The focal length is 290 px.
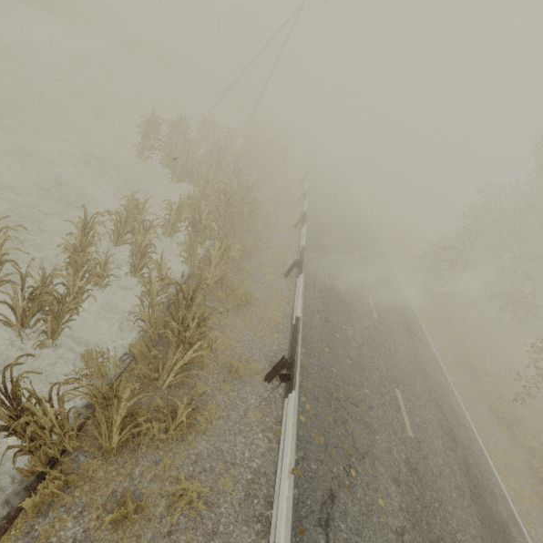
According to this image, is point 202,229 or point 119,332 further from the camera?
point 202,229

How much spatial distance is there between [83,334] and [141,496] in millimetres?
3477

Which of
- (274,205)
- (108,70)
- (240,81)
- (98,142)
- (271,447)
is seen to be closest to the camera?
(271,447)

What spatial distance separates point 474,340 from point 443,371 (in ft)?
24.4

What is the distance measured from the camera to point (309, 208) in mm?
20010

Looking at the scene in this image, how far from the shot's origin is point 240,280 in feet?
31.9

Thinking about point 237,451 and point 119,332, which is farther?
point 119,332

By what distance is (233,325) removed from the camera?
7.90m

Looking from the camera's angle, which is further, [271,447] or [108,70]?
[108,70]

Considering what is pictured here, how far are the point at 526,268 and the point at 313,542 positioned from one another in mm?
27449

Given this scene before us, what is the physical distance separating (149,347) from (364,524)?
17.6ft

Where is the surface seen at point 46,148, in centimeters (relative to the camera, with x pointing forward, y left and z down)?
(1056, 807, -441)

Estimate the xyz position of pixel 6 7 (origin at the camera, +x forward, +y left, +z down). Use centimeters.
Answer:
(1963, 1761, -1756)

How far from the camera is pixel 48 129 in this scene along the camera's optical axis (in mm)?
11530

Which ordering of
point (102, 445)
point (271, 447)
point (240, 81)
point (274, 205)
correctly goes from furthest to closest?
point (240, 81), point (274, 205), point (271, 447), point (102, 445)

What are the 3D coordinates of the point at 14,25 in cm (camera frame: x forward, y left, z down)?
(1802, 1573, -1507)

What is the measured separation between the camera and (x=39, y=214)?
8.11 m

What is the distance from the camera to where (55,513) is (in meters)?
3.76

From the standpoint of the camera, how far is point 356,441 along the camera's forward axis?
6.81m

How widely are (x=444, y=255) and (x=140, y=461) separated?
2039 cm

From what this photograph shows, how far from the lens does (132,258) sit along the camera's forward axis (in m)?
8.25
